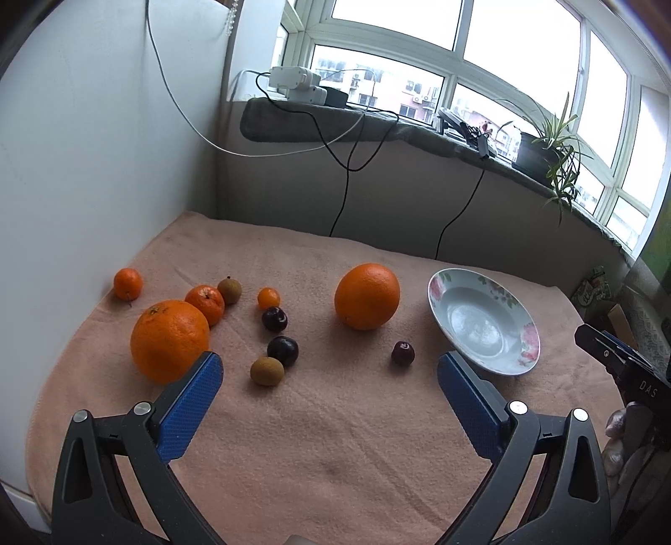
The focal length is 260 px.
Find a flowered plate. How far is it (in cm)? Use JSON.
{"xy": [476, 313], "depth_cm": 31.4}
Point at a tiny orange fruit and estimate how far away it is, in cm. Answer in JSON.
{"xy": [206, 297], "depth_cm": 22.6}
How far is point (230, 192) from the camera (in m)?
0.506
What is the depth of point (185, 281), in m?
0.272
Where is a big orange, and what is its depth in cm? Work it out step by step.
Location: (367, 297)
Endpoints: (367, 263), (367, 329)
Size in pixels = 329 - 263 = 66 px
Physical size: about 6.5 cm
Distance from the camera = focal length * physical size / size in pixels = 260 * 6.5 / 66 = 25.6 cm
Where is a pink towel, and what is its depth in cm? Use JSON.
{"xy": [357, 451], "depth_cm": 16.5}
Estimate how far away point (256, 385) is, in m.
0.196
